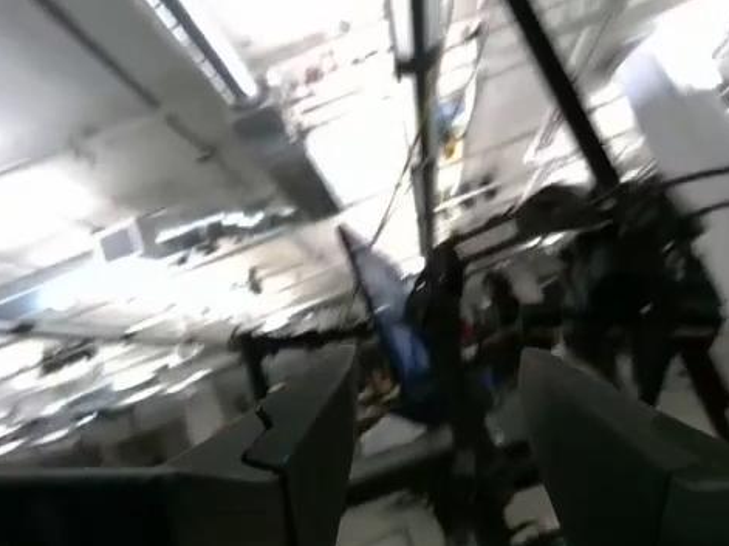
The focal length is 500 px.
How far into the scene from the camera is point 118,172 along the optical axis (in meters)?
3.27

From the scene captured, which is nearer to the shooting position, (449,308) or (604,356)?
(604,356)

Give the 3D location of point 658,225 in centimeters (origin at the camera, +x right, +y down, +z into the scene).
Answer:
(27.3, -4.5, 44.7)

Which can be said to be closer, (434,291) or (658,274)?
(658,274)

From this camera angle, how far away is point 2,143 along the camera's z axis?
2.75 m

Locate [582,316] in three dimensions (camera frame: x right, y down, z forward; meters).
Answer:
(0.211, 0.042, 0.469)

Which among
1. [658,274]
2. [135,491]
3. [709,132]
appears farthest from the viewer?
[709,132]

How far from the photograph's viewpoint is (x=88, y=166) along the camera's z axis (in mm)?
3120

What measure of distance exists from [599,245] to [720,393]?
1.531 ft

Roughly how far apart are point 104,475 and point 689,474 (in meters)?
0.06

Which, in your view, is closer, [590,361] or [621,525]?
[621,525]

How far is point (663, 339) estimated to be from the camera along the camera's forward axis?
17.29 inches

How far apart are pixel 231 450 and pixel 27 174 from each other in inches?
140.00

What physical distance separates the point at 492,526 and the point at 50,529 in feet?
2.45

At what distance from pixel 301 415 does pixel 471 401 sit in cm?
66.4

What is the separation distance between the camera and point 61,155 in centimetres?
296.2

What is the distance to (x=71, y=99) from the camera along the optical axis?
8.718 ft

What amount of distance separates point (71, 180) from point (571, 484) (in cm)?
364.3

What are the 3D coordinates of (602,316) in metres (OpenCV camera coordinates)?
(0.228, 0.041, 0.463)

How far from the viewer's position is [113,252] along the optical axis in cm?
371.0

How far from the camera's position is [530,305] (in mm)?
503

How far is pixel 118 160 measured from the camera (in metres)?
3.17

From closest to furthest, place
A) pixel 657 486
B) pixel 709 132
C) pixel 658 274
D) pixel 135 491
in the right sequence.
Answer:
1. pixel 135 491
2. pixel 657 486
3. pixel 658 274
4. pixel 709 132
